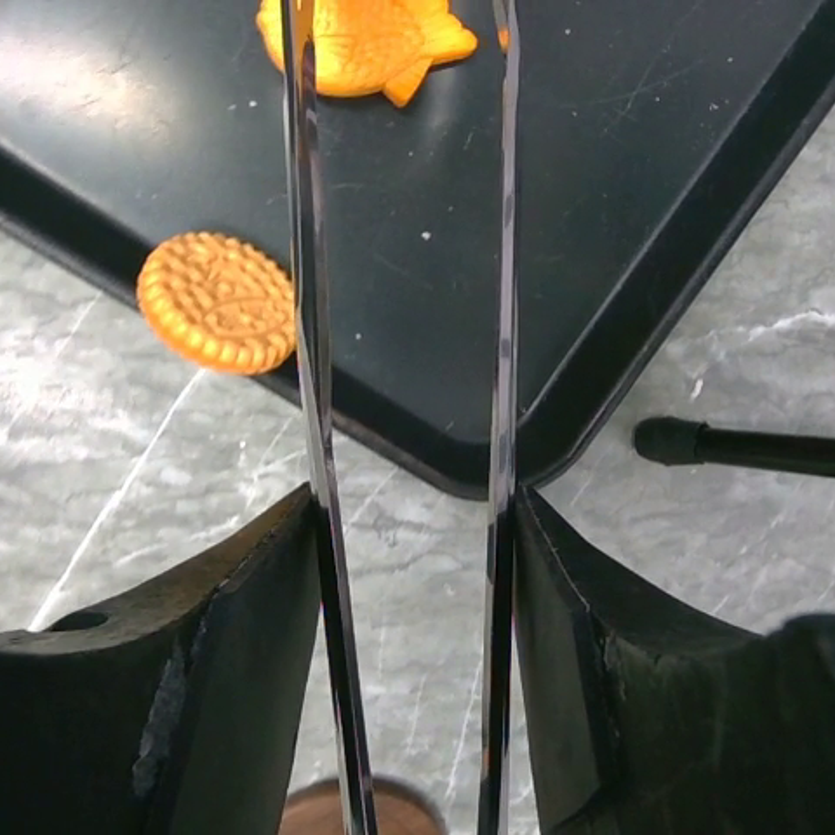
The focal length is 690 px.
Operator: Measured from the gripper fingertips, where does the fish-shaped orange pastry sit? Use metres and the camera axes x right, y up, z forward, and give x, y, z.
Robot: (-0.013, 0.126, 0.048)
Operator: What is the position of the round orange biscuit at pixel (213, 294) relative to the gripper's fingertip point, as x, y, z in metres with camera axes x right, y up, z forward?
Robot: (-0.060, 0.053, 0.046)
